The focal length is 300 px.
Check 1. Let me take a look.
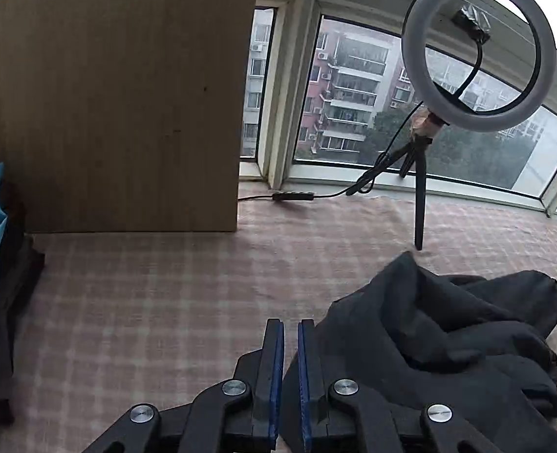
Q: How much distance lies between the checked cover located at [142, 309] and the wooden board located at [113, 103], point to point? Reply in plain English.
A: 263 mm or so.
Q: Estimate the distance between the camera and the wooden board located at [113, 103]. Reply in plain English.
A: Looks like 314 mm.
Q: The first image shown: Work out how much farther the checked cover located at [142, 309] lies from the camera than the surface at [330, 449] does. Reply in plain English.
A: Around 283 mm deeper.
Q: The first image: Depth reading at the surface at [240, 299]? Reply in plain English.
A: Approximately 378 mm.
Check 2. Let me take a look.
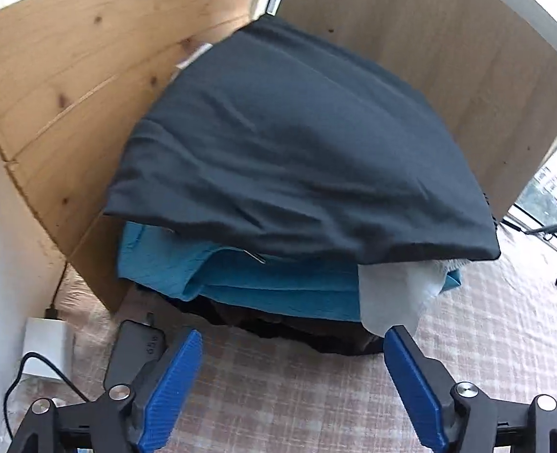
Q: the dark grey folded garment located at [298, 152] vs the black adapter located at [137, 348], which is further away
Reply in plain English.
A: The black adapter is more distant.
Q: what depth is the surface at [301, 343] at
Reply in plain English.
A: The depth is 269 mm.
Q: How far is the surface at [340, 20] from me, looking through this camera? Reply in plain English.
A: About 345 mm.
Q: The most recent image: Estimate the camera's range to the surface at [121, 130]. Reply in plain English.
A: About 218 mm from the camera.
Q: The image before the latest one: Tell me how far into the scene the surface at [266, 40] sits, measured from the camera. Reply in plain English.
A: 425 mm from the camera.
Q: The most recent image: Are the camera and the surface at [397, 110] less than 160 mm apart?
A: no
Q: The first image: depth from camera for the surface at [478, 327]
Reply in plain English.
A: About 289 mm from the camera.
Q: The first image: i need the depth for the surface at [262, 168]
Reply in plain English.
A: It's about 558 mm away.
